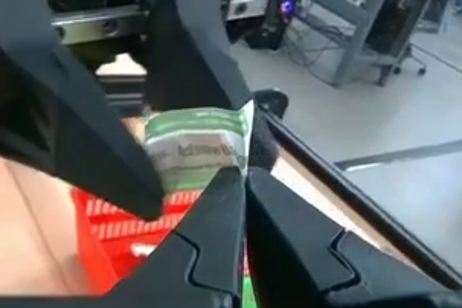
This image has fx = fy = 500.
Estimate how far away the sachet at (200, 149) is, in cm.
11.6
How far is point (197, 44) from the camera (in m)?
0.154
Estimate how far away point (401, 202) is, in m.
2.418
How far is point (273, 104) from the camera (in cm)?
72.7
